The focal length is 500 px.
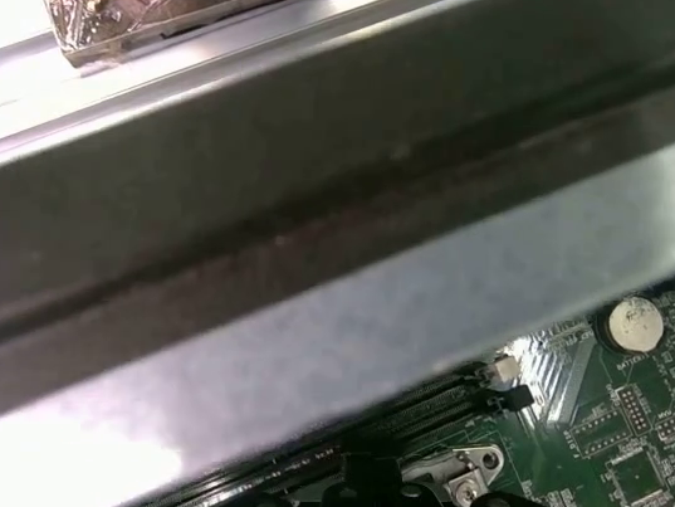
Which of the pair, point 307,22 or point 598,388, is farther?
point 307,22

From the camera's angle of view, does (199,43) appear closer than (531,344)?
No

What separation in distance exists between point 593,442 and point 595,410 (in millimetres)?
11

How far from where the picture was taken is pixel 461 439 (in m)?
0.17

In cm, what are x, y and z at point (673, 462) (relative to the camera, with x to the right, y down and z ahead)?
(12.0, 7.4, 17.2)

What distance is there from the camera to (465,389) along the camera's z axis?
6.75 inches

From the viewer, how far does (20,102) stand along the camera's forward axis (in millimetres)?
215

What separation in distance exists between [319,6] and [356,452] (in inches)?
7.42

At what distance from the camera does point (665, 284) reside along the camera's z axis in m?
0.18

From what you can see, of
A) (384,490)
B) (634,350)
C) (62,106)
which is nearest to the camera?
(384,490)

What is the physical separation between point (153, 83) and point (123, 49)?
19mm

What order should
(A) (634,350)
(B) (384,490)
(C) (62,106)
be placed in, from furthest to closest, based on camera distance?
(C) (62,106), (A) (634,350), (B) (384,490)

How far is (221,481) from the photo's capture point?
16.5cm

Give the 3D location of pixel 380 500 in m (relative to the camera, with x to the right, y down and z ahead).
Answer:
(0.009, 0.053, 0.105)

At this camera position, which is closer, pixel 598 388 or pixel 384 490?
pixel 384 490

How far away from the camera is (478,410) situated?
171 mm

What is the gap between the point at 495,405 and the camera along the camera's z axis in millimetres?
166

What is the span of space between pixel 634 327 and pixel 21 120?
0.845ft

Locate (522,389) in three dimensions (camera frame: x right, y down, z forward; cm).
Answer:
(5.9, 4.4, 15.7)

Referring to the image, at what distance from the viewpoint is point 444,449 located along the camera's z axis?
0.553ft

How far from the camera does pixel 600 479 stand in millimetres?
170

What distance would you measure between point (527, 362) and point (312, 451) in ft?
0.27

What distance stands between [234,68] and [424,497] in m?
0.19
